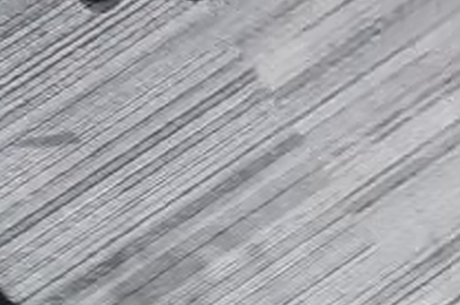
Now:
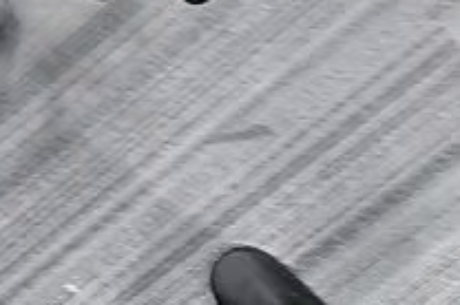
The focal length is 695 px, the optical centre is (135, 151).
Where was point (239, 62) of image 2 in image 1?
[50, 63]
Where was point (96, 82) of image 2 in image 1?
out of view
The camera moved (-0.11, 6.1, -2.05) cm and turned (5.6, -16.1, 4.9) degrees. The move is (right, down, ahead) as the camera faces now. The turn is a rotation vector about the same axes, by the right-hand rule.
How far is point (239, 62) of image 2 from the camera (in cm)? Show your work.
In image 1: (50, 63)
Lens distortion: small
With the camera's turn undone = (50, 63) rotated by (-5.6, 16.1, -4.9) degrees = (242, 131)
Parallax in y = 131 - 62 = 69 px
Pixels from centre = 131 - 151 = -20 px
Depth = (focal length × move down - pixels from centre × move ahead) / parallax = (695 × 6.1 - (-20) × (-2.05)) / 69 = (4239.5 - 41) / 69 = 4198.5 / 69 = 60.8 cm
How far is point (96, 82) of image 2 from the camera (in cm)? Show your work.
In image 1: out of view, so can't triangulate
Estimated depth ≈ 63.3 cm
